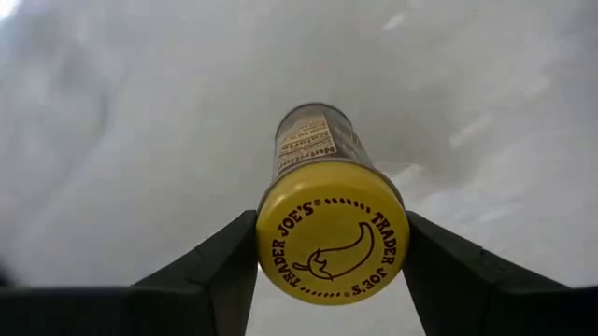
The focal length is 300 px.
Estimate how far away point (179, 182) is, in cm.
26.5
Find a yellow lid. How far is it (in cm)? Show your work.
Location: (333, 228)
Opposite edges: (257, 233), (407, 233)
Apparent span = 407 - 257 = 150 px
True span ~ 4.5 cm
Distance from the camera = focal length * true span / apparent span = 300 * 4.5 / 150 = 9.0 cm
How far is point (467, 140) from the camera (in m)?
0.208
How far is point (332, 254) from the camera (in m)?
0.095
